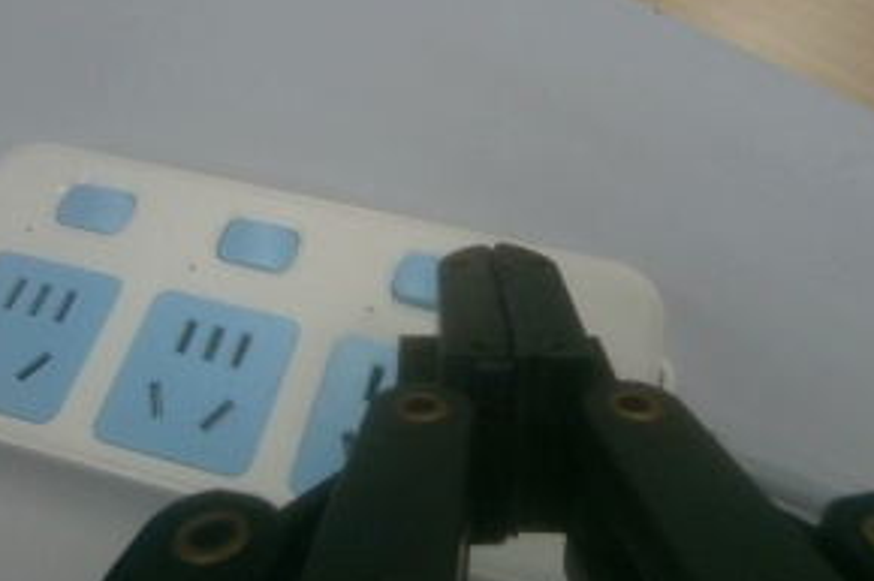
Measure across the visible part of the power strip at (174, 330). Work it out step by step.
Real size ≈ 7.1 cm
Edge pixels: (143, 479), (207, 178)
Size in pixels = √((207 − 143)² + (479 − 178)²) = 308 px
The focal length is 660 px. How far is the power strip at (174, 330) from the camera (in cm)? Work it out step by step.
Depth = focal length × real size / size in pixels = 660 × 7.1 / 308 = 15.2 cm
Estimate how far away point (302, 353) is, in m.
0.14
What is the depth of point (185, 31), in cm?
22.5
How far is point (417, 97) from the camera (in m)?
0.21
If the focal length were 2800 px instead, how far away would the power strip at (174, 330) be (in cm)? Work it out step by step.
Depth = focal length × real size / size in pixels = 2800 × 7.1 / 308 = 64.5 cm
